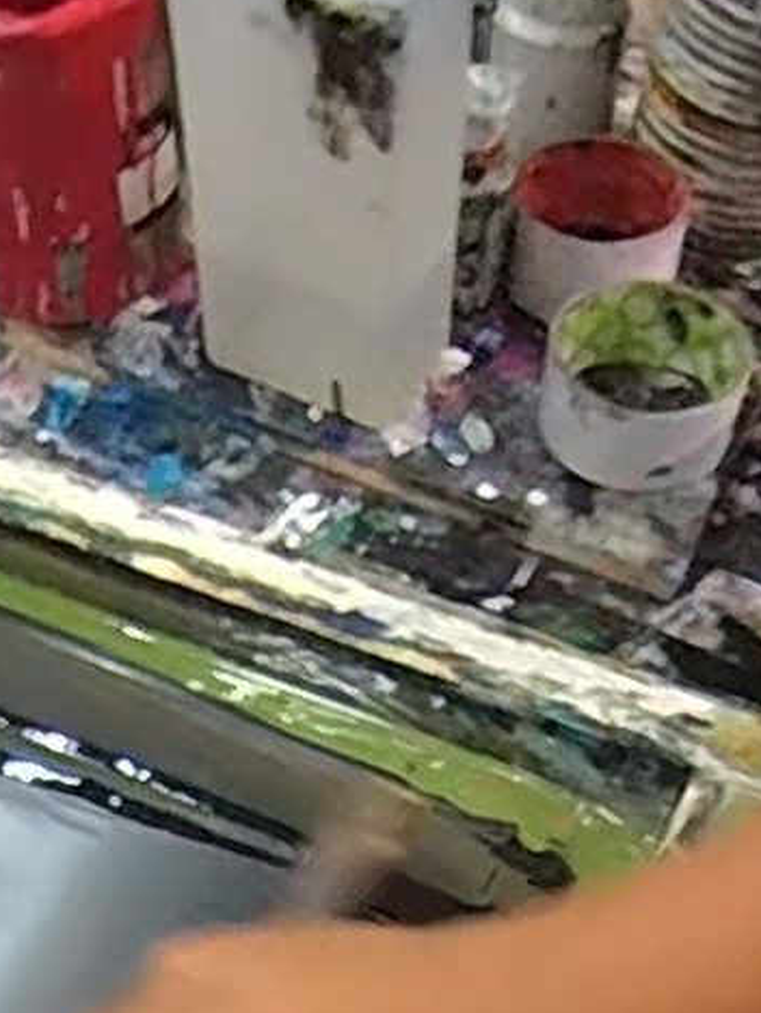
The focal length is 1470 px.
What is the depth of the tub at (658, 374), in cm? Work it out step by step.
Edges: (540, 383), (749, 383)
Actual span ≈ 8.9 cm
Span in pixels = 749 - 540 = 209 px
Distance = focal length * actual span / span in pixels = 1470 * 8.9 / 209 = 62.6 cm
